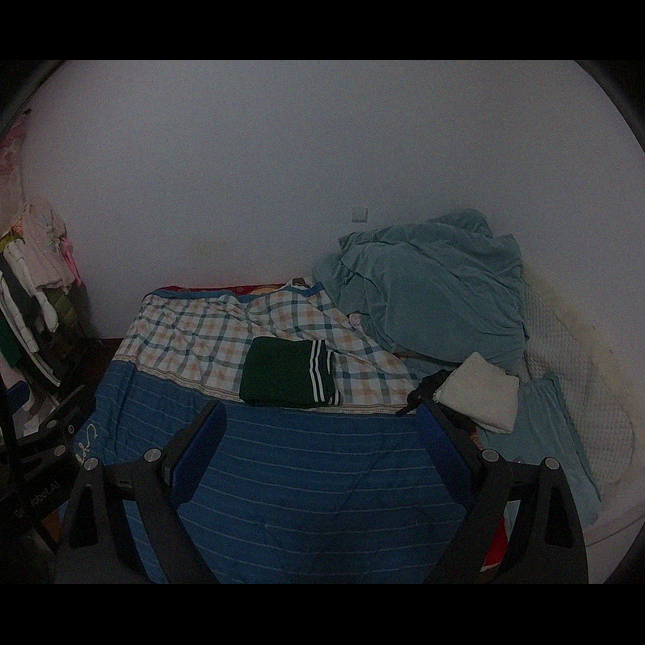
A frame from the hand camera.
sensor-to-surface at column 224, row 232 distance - 1.317 m
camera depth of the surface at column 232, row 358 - 1.109 m
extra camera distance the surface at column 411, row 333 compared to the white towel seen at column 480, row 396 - 0.193 m
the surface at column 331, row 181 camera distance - 1.186 m
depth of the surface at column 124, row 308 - 1.502 m
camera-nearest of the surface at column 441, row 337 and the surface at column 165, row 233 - The surface at column 441, row 337
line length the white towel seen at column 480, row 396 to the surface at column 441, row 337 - 0.302 m
